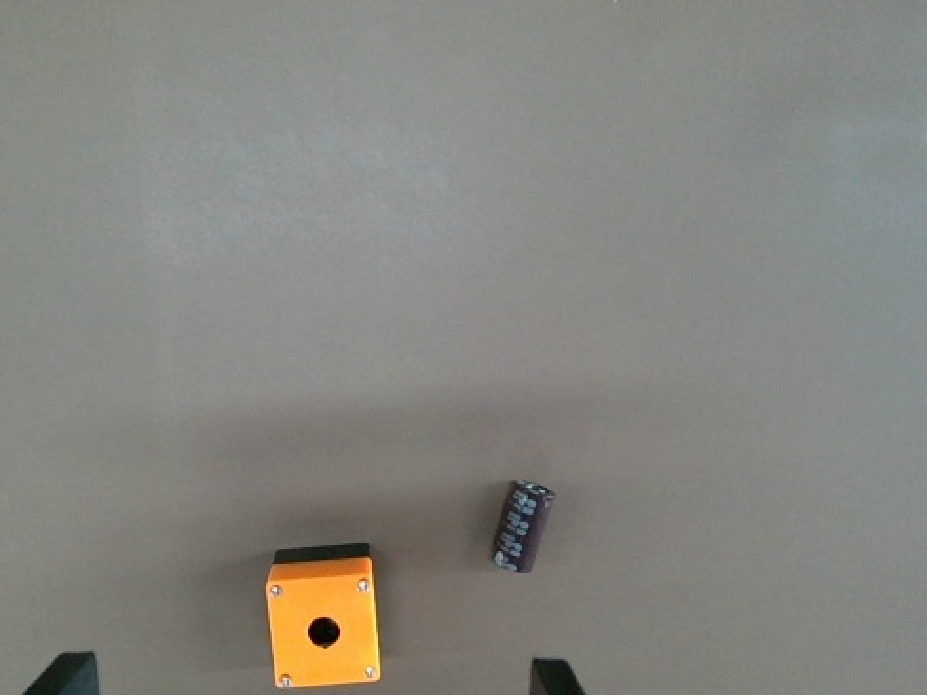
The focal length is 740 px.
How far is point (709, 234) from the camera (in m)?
0.51
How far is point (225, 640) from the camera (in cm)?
56.0
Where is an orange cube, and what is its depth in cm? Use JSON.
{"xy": [325, 621], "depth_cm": 51.3}
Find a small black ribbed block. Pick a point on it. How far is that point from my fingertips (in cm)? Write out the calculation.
Where the fingertips would meet: at (321, 676), depth ≈ 16.4 cm
Small black ribbed block: at (523, 525), depth ≈ 52.1 cm
Forward = object depth − fingertip depth = 52.1 − 16.4 = 35.7 cm
Right of the fingertips ≈ 12.0 cm
Down from the fingertips ≈ 2.2 cm
Straight-line distance = √(forward² + right² + down²) = √(35.7² + 12.0² + 2.2²) = 37.7 cm
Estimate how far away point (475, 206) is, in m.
0.51
